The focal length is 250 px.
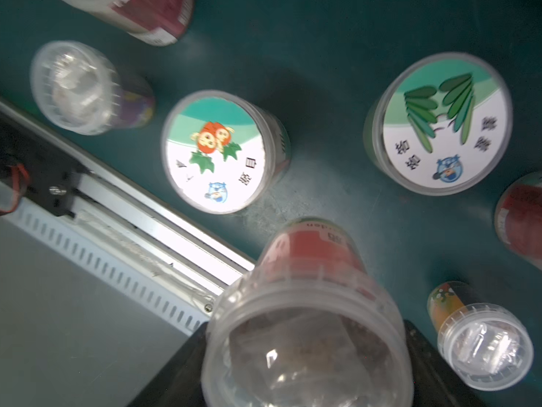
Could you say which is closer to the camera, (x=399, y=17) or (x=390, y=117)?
(x=390, y=117)

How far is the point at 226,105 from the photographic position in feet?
0.576

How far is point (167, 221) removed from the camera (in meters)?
0.311

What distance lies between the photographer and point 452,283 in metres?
0.238

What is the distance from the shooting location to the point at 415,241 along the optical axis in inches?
9.66

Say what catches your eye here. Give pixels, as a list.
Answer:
- seed container [306,326]

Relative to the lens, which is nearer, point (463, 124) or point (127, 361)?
point (463, 124)

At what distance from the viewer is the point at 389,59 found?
21.8 centimetres

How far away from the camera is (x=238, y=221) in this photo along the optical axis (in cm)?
28.9

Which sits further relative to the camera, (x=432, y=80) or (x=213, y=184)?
(x=213, y=184)

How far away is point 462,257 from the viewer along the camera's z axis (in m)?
0.237

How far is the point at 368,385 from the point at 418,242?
21.6cm

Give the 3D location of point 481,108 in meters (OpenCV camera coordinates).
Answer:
(0.133, -0.056, 0.138)

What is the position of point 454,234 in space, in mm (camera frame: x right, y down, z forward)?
(192, 30, 234)

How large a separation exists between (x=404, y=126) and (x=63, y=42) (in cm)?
27.2

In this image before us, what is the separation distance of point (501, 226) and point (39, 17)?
1.711 ft

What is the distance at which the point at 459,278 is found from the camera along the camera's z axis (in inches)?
9.53

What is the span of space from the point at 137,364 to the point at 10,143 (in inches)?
11.43
